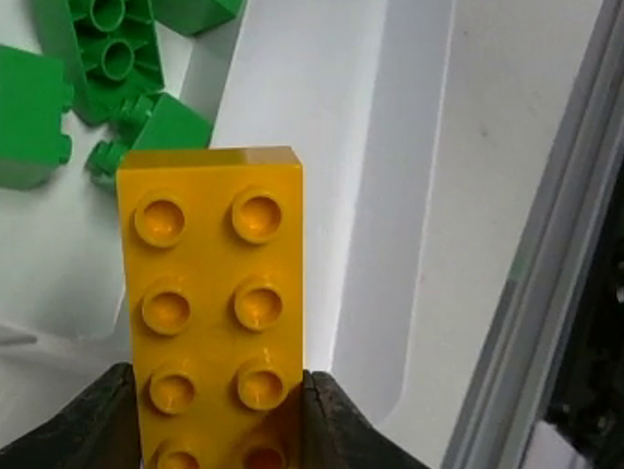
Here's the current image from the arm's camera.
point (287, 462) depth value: 14 cm
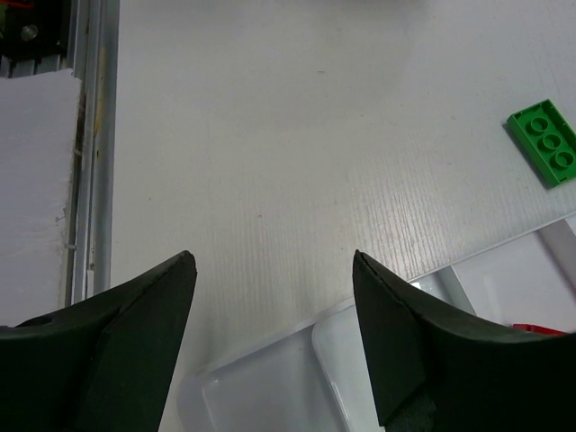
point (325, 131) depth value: 30 cm
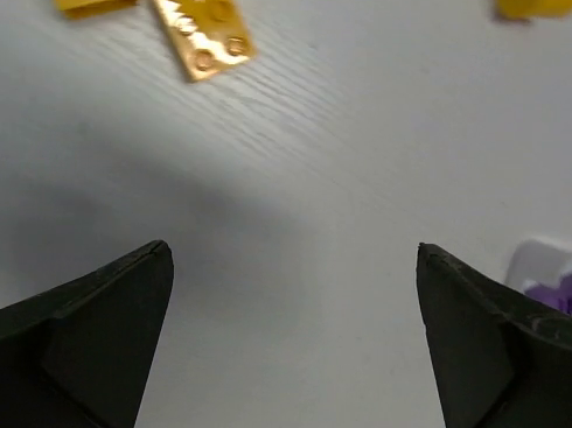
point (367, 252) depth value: 28 cm
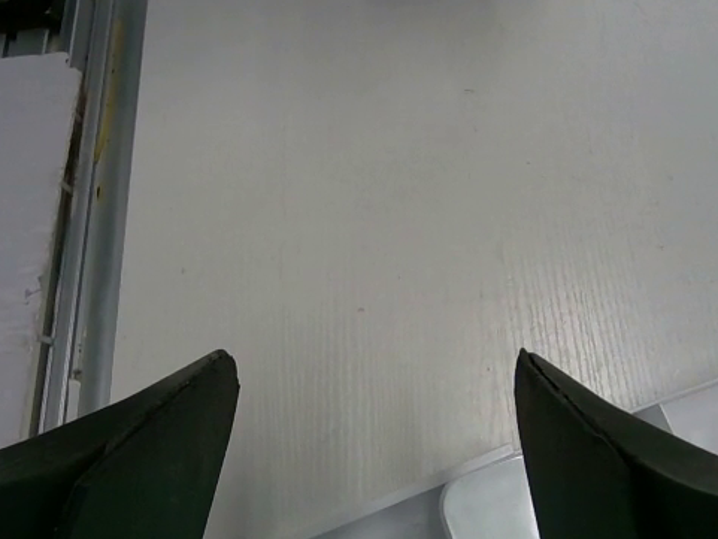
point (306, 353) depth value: 30 cm
